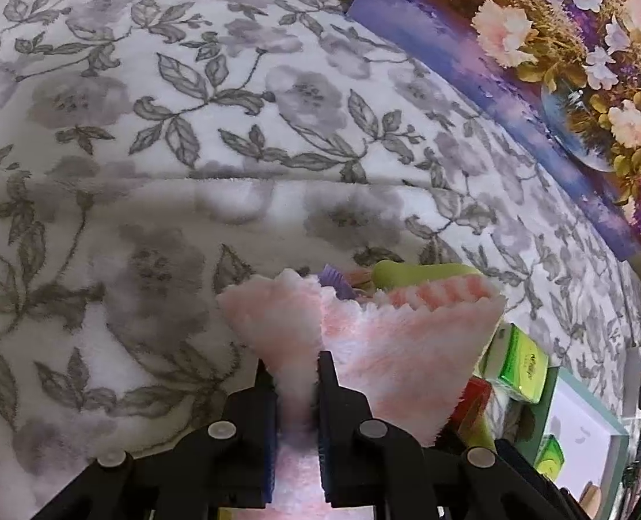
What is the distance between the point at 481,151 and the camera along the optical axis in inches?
13.10

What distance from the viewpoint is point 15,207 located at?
142mm

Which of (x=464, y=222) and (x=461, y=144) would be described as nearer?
(x=464, y=222)

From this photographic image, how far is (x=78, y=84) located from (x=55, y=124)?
0.126ft

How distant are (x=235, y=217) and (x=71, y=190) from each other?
0.312 ft

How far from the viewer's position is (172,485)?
0.176 ft

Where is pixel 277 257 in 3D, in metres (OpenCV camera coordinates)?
(-0.025, -0.002, 0.204)

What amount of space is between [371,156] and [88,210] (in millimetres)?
199

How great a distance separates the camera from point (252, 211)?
20.0cm

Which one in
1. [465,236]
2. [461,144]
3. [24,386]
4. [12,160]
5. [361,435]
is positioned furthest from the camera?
[461,144]

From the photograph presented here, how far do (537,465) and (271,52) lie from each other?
412mm

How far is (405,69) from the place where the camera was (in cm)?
32.4

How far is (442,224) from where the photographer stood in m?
0.270

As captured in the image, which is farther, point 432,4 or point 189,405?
point 432,4

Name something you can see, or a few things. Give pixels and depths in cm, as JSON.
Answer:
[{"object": "bedspread", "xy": [62, 164], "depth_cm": 16.4}]

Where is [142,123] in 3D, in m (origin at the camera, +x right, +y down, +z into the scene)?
(-0.112, -0.089, 0.193)

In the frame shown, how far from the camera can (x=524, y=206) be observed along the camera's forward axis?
0.341 metres

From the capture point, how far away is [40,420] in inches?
4.79
